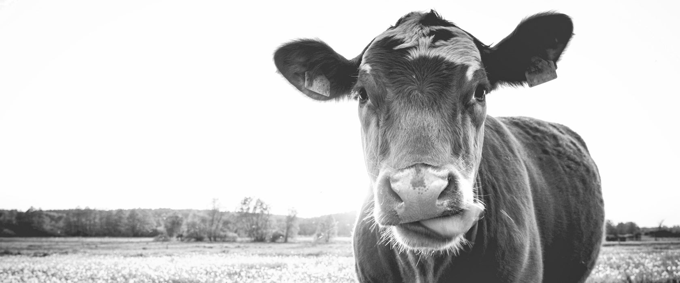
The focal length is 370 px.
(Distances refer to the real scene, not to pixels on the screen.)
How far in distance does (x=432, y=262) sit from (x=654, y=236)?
77111 mm

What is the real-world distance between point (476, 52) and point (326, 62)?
139 cm

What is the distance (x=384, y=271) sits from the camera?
11.4ft

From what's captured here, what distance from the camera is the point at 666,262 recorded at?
12.8 meters

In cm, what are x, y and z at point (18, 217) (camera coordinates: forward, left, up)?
(7806, 6813, -1608)

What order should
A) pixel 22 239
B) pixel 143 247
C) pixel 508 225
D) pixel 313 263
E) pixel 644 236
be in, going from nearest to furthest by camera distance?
pixel 508 225 < pixel 313 263 < pixel 143 247 < pixel 644 236 < pixel 22 239

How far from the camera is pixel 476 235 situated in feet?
9.61

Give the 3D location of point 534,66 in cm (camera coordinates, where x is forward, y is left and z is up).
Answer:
(359, -189, 73)

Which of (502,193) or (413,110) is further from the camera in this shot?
(502,193)

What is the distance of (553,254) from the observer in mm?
4223

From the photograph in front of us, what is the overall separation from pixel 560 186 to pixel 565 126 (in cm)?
333

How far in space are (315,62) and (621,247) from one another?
1567 inches

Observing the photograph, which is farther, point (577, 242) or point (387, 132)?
point (577, 242)

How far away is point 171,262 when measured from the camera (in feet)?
62.2

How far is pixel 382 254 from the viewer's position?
3.45m

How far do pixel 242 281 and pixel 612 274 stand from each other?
9889 mm

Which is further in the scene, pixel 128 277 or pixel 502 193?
pixel 128 277

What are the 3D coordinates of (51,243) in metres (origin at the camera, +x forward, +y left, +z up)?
(61.66, 48.32, -17.03)

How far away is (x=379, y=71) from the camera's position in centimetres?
288

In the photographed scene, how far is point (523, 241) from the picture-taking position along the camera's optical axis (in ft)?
10.3

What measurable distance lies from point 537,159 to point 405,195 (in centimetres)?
367

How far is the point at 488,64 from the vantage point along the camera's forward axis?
10.9 ft

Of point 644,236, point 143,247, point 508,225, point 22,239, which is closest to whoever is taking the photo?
point 508,225
